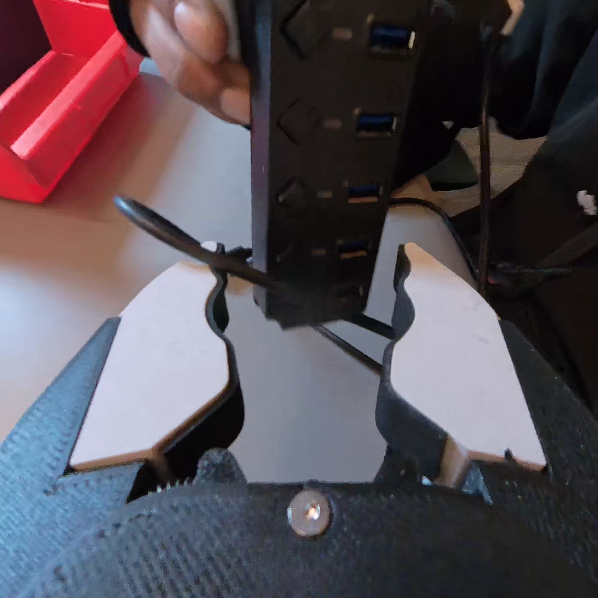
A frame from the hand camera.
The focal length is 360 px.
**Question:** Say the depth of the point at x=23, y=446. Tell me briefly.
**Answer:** Depth: 6.6 cm.

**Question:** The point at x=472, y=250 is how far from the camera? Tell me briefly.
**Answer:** Estimated at 29.7 cm.

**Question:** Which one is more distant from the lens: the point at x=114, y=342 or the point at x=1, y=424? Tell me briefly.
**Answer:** The point at x=1, y=424, by depth.

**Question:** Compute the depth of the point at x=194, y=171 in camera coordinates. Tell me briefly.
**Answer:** Close to 29.7 cm.

